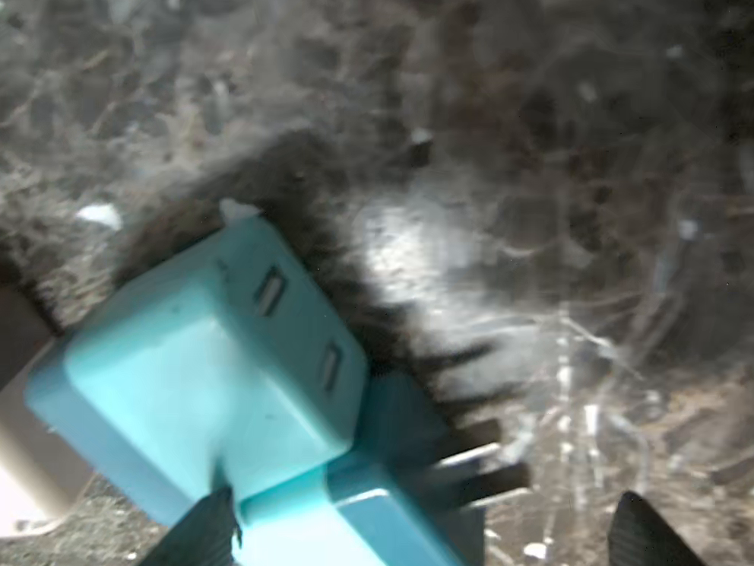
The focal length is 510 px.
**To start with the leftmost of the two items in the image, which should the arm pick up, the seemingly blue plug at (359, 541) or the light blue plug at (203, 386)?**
the light blue plug

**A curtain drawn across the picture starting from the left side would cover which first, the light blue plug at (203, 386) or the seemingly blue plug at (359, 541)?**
the light blue plug

